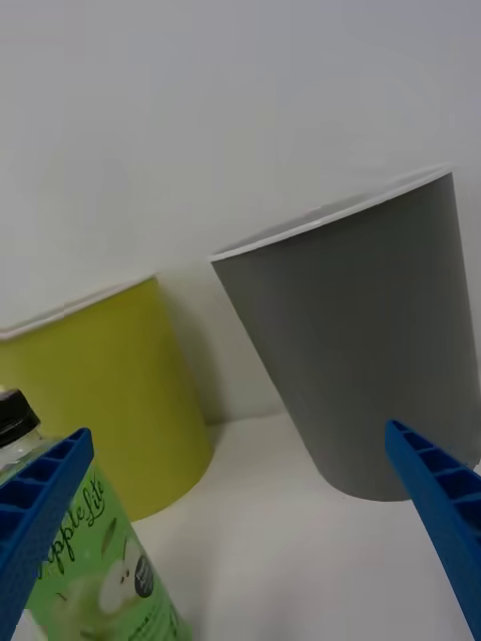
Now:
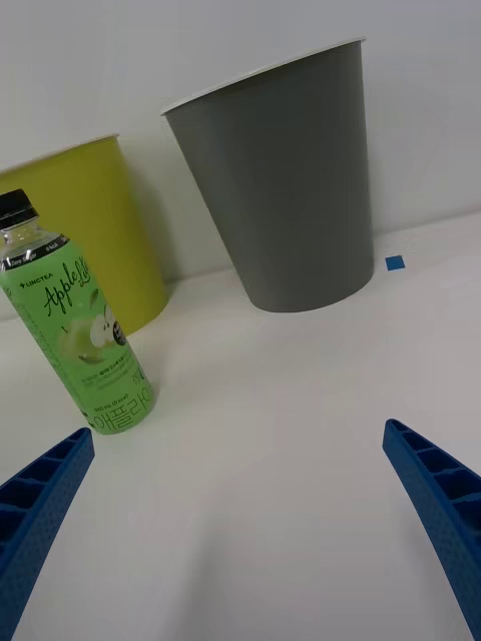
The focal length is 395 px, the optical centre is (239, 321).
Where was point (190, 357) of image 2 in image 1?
[243, 569]
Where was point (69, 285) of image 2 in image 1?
[72, 530]
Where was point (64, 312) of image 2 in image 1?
[62, 572]
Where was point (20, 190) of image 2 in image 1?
[18, 392]
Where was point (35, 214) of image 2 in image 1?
[35, 423]
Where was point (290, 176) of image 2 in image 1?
[375, 338]
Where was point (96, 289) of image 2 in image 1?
[114, 520]
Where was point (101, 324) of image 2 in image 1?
[118, 575]
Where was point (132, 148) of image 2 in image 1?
[174, 281]
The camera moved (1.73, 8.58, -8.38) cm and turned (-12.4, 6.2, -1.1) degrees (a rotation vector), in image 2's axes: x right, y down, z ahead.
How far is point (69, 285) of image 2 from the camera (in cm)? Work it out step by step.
In image 1: (72, 530)
Lens distortion: small
With the camera's turn undone = (72, 530) rotated by (12.4, -6.2, 1.1) degrees = (33, 435)
Disparity in y = 435 - 285 = 150 px
Pixels from centre = 435 - 321 = 114 px
Depth = (focal length × move down - pixels from centre × move ahead) / disparity = (395 × 8.58 - 114 × (-8.38)) / 150 = (3389.1 - (-955.32)) / 150 = 4344.42 / 150 = 29.0 cm
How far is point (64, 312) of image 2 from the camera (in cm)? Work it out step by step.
In image 1: (62, 572)
Lens distortion: small
With the camera's turn undone = (62, 572) rotated by (12.4, -6.2, 1.1) degrees = (26, 471)
Disparity in y = 471 - 312 = 159 px
Pixels from centre = 471 - 321 = 150 px
Depth = (focal length × move down - pixels from centre × move ahead) / disparity = (395 × 8.58 - 150 × (-8.38)) / 159 = (3389.1 - (-1257)) / 159 = 4646.1 / 159 = 29.2 cm
